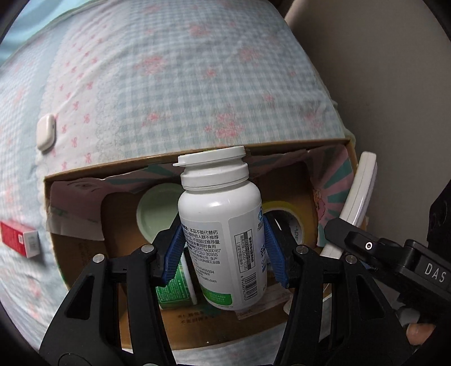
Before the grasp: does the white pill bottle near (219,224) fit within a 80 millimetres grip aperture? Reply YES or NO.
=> YES
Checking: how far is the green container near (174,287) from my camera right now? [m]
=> 0.128
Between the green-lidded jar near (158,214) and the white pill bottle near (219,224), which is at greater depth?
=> green-lidded jar
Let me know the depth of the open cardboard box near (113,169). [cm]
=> 10.9
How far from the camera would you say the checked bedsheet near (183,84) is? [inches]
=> 8.9
